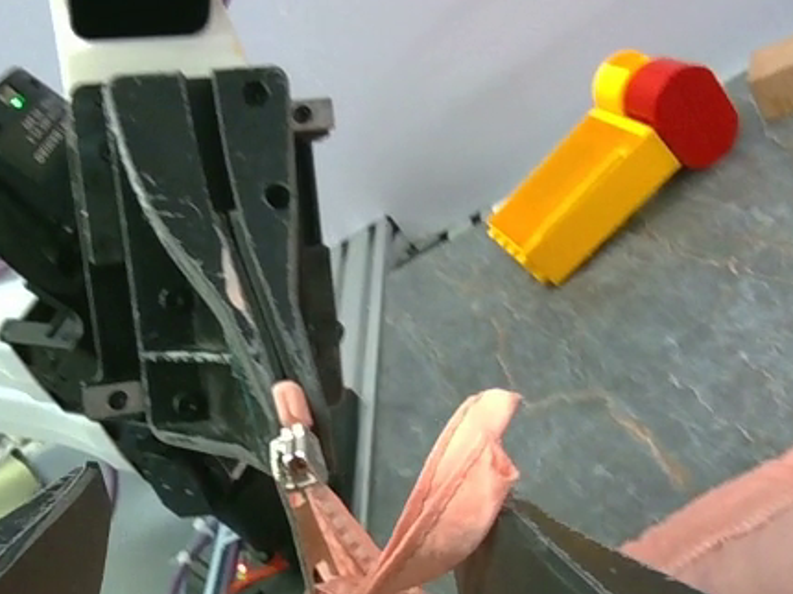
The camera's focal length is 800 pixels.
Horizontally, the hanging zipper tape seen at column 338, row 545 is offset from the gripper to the right.
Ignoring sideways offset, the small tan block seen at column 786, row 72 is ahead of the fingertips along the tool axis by 12.6 in.
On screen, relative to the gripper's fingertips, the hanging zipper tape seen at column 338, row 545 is lower.
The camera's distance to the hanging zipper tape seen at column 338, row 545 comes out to 5.9 in.
